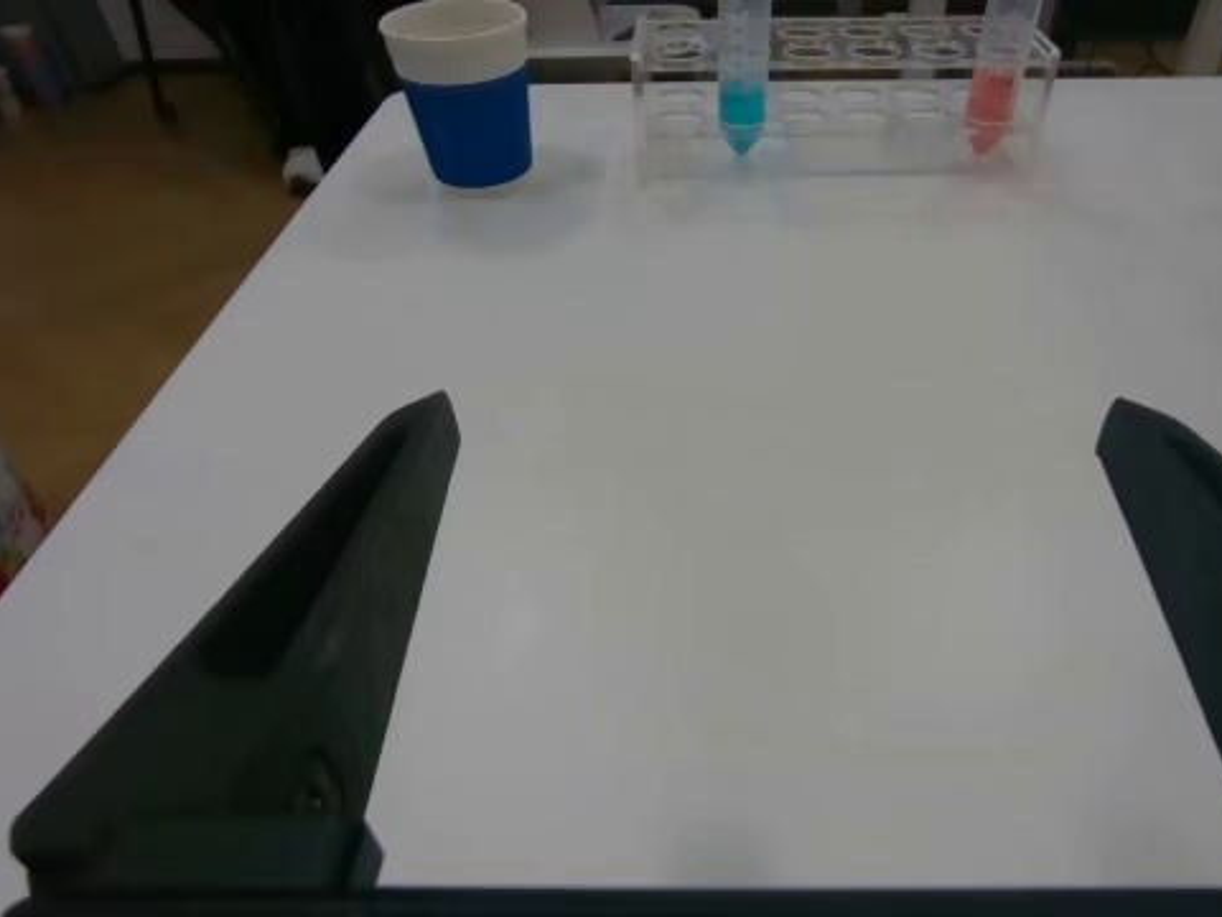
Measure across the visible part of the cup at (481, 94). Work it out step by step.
Physical size ≈ 6.2 cm
Edge pixels: (408, 97), (525, 93)
Apparent size = √((525 − 408)² + (97 − 93)²) = 117 px
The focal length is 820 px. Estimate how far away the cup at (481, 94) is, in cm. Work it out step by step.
Depth = focal length × physical size ÷ apparent size = 820 × 6.2 ÷ 117 = 43.5 cm
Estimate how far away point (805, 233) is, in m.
0.450
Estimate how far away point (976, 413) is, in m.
0.342
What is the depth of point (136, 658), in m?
0.261
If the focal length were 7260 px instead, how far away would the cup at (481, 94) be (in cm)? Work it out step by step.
Depth = focal length × physical size ÷ apparent size = 7260 × 6.2 ÷ 117 = 384.7 cm
